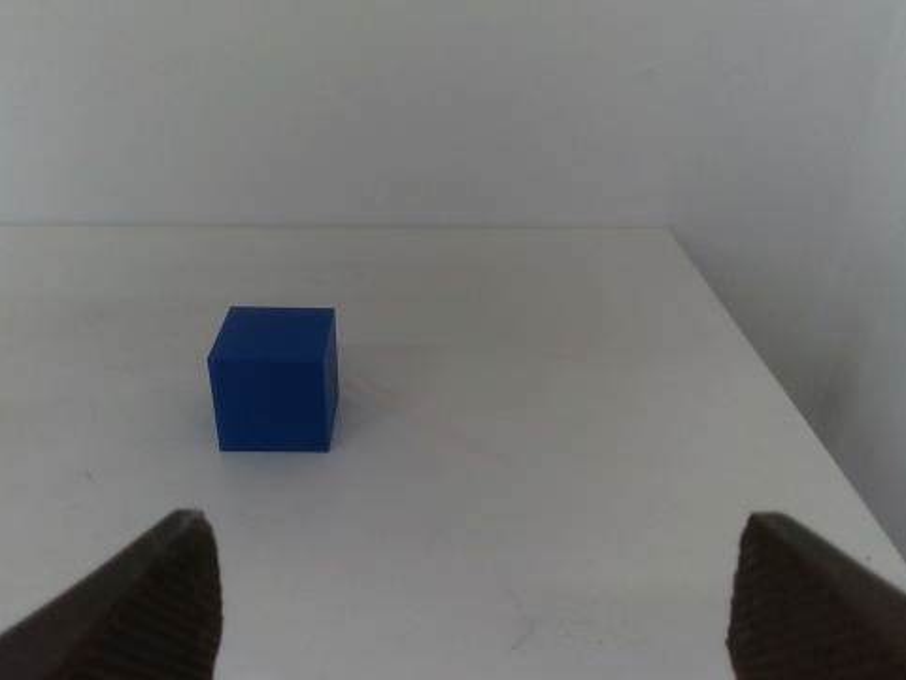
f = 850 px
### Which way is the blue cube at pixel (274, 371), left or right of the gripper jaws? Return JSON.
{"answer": "left"}

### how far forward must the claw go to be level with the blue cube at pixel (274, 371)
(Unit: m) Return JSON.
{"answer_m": 0.254}

